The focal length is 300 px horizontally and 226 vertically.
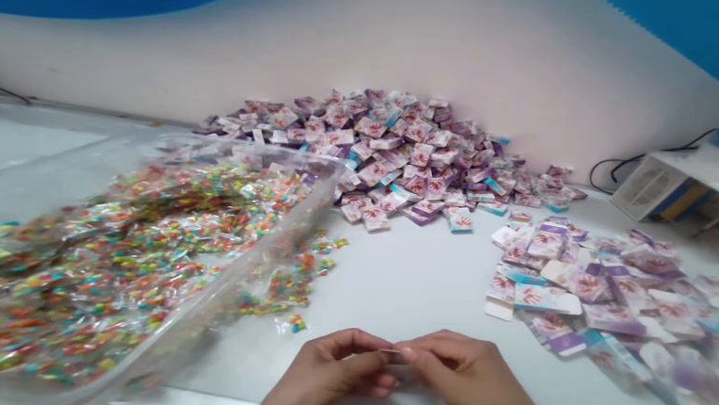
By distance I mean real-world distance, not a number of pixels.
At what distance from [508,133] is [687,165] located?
1.221ft

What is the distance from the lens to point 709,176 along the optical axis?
40.4 centimetres

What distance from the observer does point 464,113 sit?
2.273 feet

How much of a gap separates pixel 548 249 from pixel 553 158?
45.1cm

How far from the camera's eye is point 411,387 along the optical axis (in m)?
0.30

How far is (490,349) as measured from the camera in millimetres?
253

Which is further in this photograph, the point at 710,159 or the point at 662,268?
the point at 710,159

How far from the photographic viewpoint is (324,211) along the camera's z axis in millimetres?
563

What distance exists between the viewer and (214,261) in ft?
1.59

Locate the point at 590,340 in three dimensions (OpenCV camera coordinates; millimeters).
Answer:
(285, 228, 318)

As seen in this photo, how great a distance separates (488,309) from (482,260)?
10.9 cm

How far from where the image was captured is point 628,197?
602mm

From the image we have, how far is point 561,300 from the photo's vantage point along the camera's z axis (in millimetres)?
342

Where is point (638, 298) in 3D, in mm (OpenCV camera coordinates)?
(370, 171, 330)

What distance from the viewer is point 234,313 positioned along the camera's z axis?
1.305 ft

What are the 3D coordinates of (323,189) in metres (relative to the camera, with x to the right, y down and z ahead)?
(-0.051, -0.027, 0.496)

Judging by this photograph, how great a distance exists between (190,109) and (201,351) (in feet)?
2.79

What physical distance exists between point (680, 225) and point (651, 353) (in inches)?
19.78

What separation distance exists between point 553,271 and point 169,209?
592 mm
